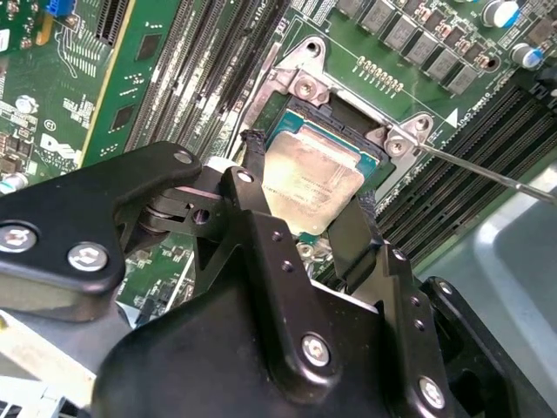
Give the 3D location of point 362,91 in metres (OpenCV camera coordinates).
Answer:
(0.034, -0.047, 0.139)

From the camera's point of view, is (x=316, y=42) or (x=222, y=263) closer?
(x=222, y=263)

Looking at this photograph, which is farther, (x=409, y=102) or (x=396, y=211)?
(x=396, y=211)

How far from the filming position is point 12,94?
0.146m

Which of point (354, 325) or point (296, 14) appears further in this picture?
point (296, 14)

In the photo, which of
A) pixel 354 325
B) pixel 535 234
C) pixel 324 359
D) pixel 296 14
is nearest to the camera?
pixel 324 359

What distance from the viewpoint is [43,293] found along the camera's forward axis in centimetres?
5.6

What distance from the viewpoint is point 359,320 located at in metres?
0.085

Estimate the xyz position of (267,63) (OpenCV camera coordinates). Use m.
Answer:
(-0.004, -0.056, 0.134)

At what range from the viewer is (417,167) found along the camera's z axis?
0.157 m

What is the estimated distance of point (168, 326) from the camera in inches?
2.37

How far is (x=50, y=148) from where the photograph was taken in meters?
0.160

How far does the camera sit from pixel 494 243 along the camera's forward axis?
0.166 metres

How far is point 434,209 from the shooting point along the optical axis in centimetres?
16.9

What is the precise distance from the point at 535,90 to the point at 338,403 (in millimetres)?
128

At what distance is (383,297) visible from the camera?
0.097 meters

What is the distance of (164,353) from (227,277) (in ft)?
0.109

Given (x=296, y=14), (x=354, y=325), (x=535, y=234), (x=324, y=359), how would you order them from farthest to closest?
1. (x=535, y=234)
2. (x=296, y=14)
3. (x=354, y=325)
4. (x=324, y=359)

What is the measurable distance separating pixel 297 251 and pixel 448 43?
101 millimetres

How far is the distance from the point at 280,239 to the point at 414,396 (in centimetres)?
4.3

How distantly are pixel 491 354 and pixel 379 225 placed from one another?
3.56 inches

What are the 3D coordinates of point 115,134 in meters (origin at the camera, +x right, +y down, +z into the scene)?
(-0.064, -0.029, 0.136)

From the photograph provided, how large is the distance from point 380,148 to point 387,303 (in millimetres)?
80
